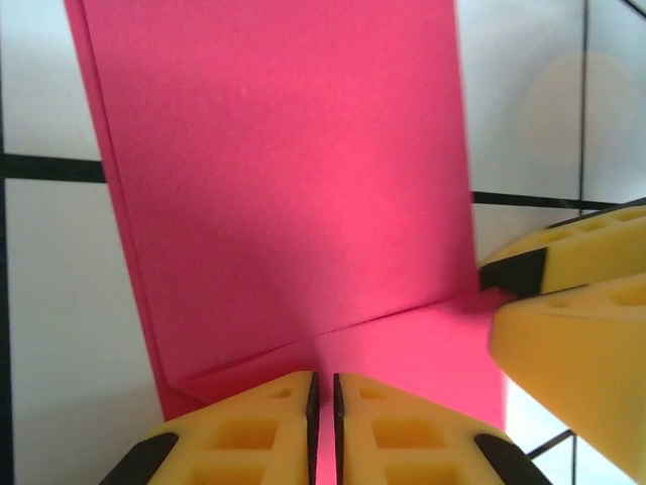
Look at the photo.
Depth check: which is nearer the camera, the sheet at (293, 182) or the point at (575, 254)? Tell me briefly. The sheet at (293, 182) is nearer.
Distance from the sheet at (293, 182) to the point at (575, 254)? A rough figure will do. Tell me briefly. Just about 9cm.
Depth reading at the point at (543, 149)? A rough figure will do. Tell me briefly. The camera is 15cm from the point at (543, 149).
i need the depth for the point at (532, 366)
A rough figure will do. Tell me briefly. Approximately 9cm.
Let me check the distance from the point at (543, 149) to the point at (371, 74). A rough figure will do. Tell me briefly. About 9cm.
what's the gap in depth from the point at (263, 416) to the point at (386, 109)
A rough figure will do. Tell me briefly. Depth difference is 4cm.
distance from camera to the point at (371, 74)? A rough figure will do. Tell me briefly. Around 10cm.
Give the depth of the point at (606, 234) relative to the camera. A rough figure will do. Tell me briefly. Roughly 12cm.
